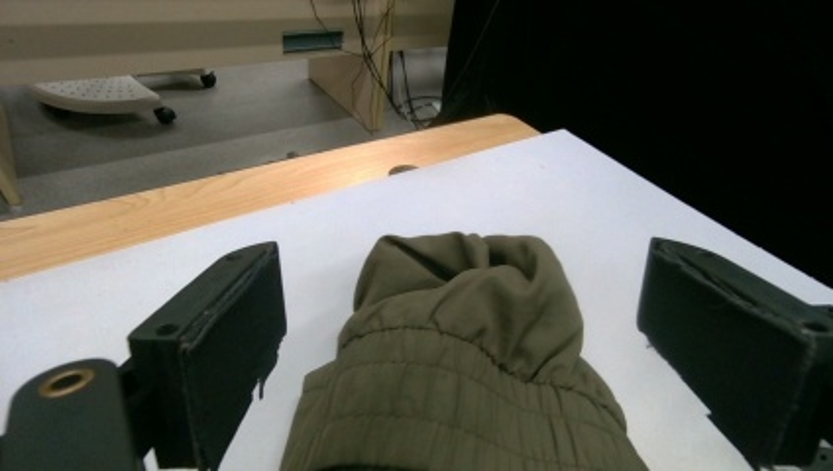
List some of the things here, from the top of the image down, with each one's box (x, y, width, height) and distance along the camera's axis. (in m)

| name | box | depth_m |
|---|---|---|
| wooden desk | [0, 0, 454, 206] | 1.030 |
| beige office chair base | [29, 77, 146, 47] | 1.467 |
| wooden desk | [0, 116, 536, 165] | 0.335 |
| olive green cloth garment | [281, 234, 365, 237] | 0.158 |

